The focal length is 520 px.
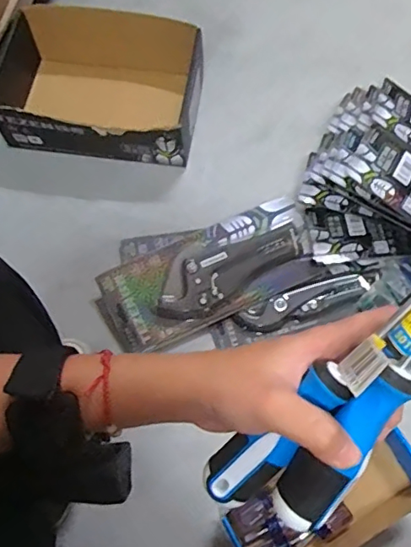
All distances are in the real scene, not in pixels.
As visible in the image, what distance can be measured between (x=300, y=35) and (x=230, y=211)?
12.88 inches

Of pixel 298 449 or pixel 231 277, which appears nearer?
pixel 298 449

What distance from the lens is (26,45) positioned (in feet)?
2.843

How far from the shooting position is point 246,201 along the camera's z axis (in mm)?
831

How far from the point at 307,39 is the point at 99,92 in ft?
1.176

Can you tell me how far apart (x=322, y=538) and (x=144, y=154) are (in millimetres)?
590

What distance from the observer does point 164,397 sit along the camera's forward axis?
0.260m

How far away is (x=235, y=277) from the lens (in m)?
0.720

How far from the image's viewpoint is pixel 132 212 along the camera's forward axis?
0.819 meters

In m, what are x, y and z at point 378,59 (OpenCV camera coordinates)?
(0.289, -0.357, 0.872)

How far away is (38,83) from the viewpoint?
878mm

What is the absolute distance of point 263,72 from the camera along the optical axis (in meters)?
0.871

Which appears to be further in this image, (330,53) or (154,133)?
(330,53)

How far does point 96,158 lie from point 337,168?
1.234 ft

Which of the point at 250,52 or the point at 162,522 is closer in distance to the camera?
the point at 162,522

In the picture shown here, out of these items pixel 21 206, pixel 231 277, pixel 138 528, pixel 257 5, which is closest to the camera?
pixel 138 528

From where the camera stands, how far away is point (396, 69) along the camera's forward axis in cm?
86.5

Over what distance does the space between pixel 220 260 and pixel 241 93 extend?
1.051 feet

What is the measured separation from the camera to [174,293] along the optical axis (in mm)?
711

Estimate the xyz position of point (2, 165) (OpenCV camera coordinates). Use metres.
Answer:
(-0.313, -0.166, 0.825)

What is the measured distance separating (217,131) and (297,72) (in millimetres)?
164

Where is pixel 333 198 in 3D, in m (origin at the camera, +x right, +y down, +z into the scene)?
(0.185, -0.108, 0.750)

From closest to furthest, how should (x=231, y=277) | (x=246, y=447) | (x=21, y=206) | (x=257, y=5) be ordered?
(x=246, y=447) < (x=231, y=277) < (x=21, y=206) < (x=257, y=5)
